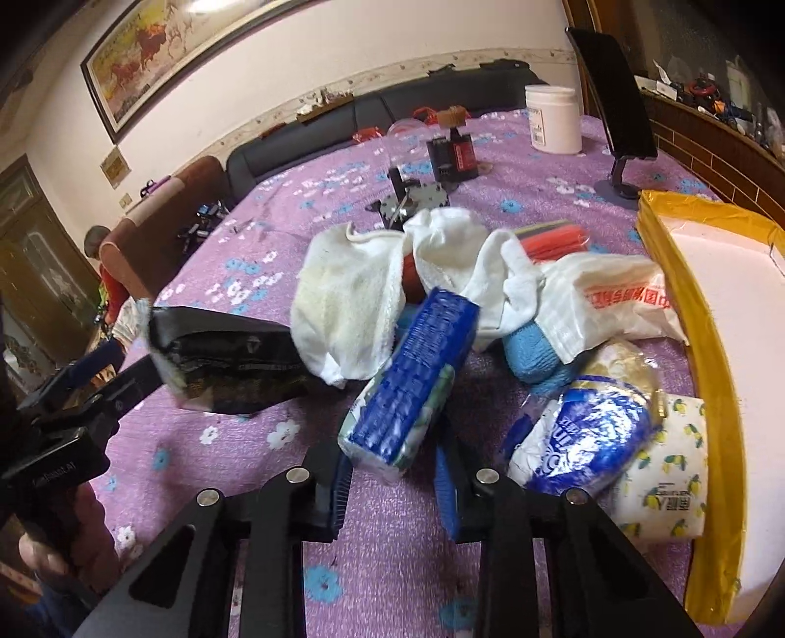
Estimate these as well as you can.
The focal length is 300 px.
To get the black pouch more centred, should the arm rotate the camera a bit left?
Yes
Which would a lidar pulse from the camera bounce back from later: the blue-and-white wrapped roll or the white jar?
The white jar
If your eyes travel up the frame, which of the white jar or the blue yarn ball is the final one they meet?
The white jar
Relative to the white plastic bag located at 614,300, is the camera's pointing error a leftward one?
Yes
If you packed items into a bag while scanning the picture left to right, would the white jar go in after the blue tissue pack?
Yes
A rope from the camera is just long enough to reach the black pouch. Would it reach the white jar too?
No
